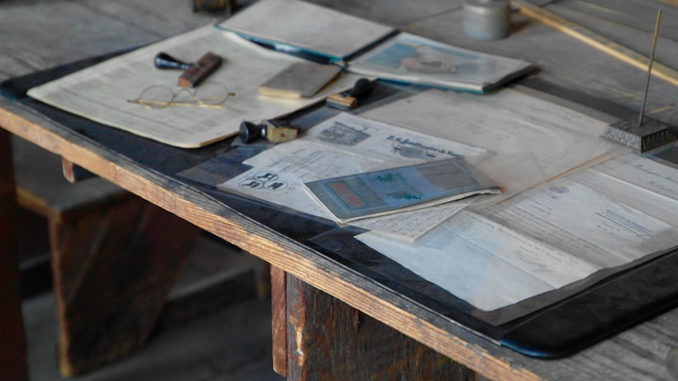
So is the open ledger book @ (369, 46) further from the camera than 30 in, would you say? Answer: Yes.
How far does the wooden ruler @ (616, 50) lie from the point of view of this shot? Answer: 145.9 cm.
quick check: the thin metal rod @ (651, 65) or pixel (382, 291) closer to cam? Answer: Pixel (382, 291).
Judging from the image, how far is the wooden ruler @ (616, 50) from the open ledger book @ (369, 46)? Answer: 23.7 cm.
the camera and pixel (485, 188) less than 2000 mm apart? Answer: Yes.
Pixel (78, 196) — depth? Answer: 178.7 cm.
